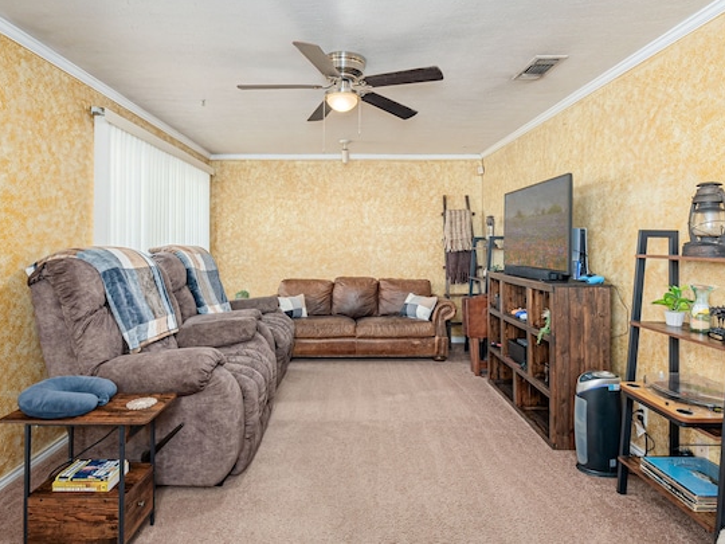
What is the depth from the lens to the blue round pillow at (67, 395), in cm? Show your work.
Opposite edges: (17, 403), (117, 390)
Actual size across the view ≈ 40.7 cm
Apparent size = √((117 - 17)² + (403 - 390)²) = 101 px
Focal length ≈ 460 px
Depth = focal length · actual size / apparent size = 460 · 40.7 / 101 = 185.4 cm
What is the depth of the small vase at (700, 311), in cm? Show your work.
Opposite edges: (702, 285), (700, 332)
Actual size across the view ≈ 22.0 cm
Apparent size = √((702 - 700)² + (332 - 285)²) = 47 px
Depth = focal length · actual size / apparent size = 460 · 22.0 / 47 = 215.3 cm
